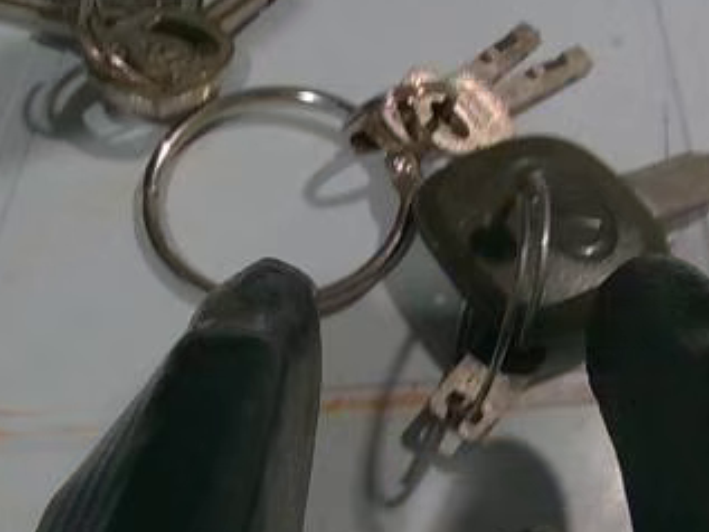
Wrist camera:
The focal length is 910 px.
- Which is at less depth: the black-headed key at (531, 226) or the point at (242, 108)?
- The black-headed key at (531, 226)
- From where this photo was taken, how far away is the point at (92, 481)? Give it in centimetres. No need to be exact.
- Approx. 7 centimeters
- Camera-to-point at (707, 293) range? Give it in centimetres. No need to be exact.
- Approx. 9 centimeters
- Say the depth of the point at (332, 155). Give it in centimetres. No need to be exact.
- Approx. 14 centimeters
- Need the farther of the point at (260, 524) and the point at (36, 233) from the camera.
- The point at (36, 233)
- What's the 3D distance the black-headed key at (531, 226) to the point at (260, 524)? Give it in centimetres. No need to be exact.
- Approx. 5 centimeters
- Compute the depth of the point at (45, 412) in camera coordinates. Give it in centimetres. No need to be exact.
- Approx. 12 centimeters
